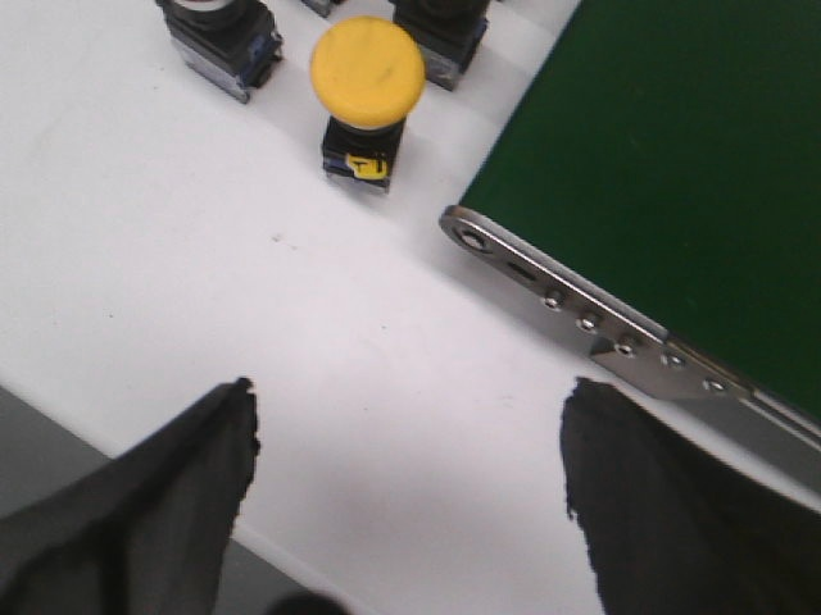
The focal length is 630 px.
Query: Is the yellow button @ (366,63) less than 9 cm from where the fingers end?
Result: No.
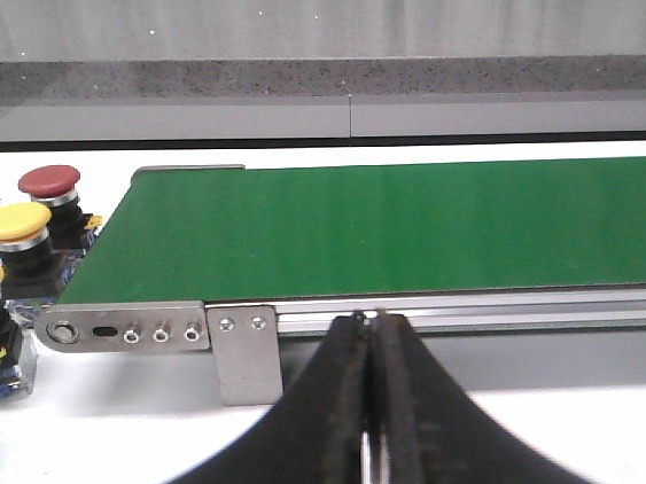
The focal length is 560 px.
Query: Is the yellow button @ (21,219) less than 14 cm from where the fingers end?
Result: No.
